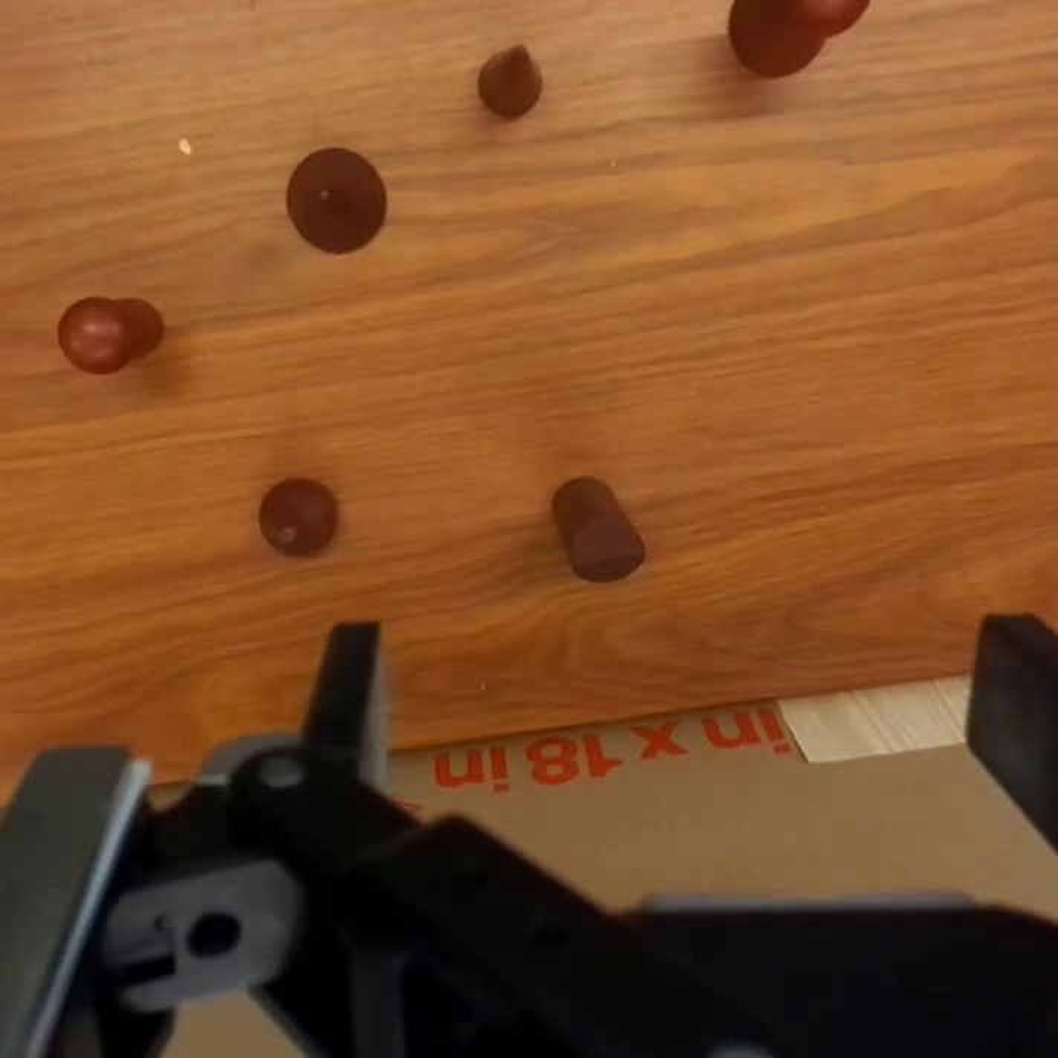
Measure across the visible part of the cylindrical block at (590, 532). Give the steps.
Real size ~ 2.7 cm
Edge pixels: (563, 546), (627, 514)
Size in the image = sqrt((627 - 563)**2 + (546 - 514)**2) = 72 px
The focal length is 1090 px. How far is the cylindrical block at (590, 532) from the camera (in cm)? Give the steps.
Distance = focal length * real size / size in the image = 1090 * 2.7 / 72 = 40.9 cm
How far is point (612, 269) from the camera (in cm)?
44.7
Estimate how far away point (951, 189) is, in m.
0.44
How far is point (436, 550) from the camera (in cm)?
47.7
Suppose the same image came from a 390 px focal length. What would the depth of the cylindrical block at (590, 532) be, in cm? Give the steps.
Distance = focal length * real size / size in the image = 390 * 2.7 / 72 = 14.6 cm
